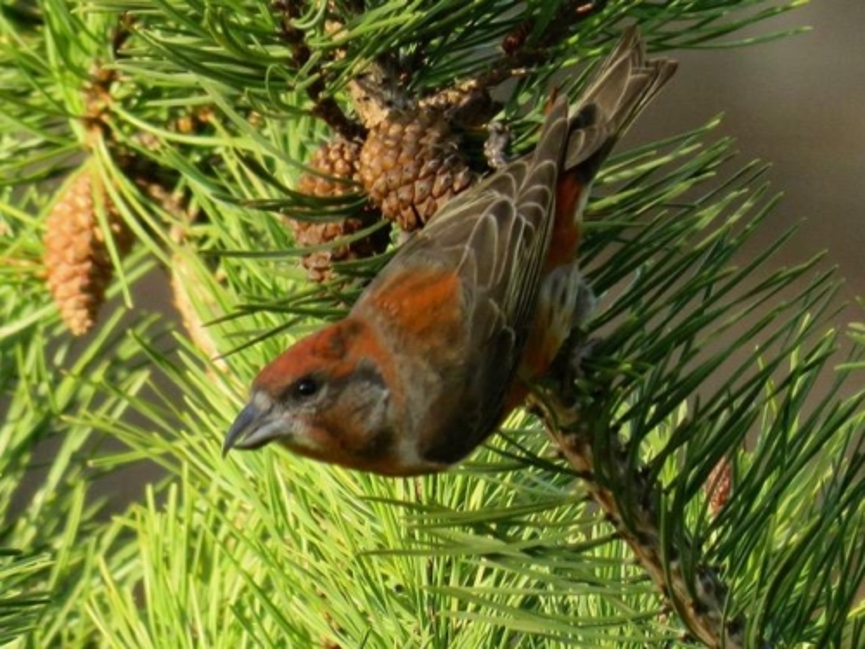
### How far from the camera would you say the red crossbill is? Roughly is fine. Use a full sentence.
The camera's distance to the red crossbill comes out to 28 inches.

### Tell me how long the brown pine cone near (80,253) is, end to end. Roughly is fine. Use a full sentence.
The longest side of the brown pine cone near (80,253) is approximately 2 inches.

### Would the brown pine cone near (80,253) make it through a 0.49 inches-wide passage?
no

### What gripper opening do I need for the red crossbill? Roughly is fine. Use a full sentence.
The real width of the red crossbill is roughly 2 inches.

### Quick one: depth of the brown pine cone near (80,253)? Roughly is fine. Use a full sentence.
The depth at the brown pine cone near (80,253) is 29 inches.

